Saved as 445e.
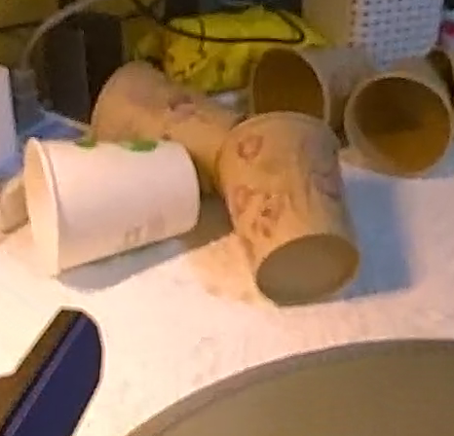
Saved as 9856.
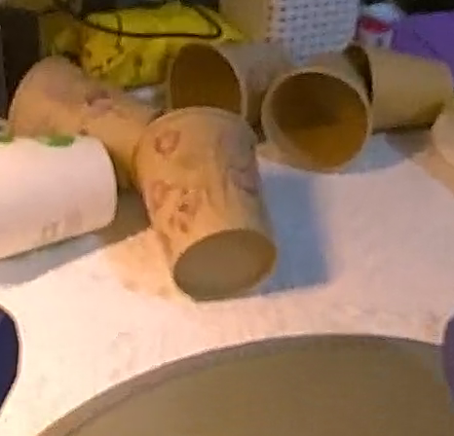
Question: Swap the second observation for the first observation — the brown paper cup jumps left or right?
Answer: right

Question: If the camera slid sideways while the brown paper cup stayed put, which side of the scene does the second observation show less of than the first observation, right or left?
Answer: left

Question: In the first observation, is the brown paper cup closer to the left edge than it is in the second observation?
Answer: no

